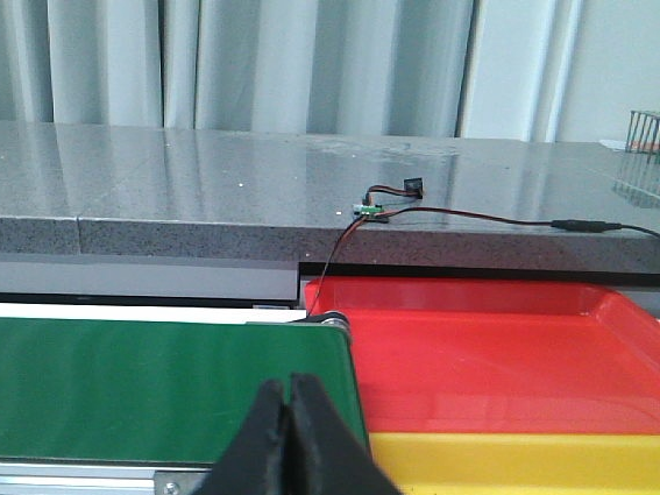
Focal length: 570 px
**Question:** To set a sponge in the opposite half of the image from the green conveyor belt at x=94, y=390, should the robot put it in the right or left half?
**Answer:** Right.

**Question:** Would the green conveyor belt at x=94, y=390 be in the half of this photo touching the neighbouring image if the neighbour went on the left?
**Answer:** Yes.

